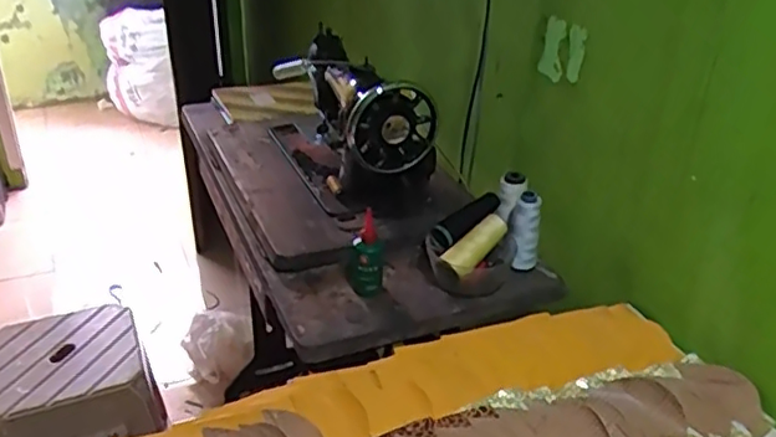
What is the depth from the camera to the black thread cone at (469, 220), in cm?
99.6
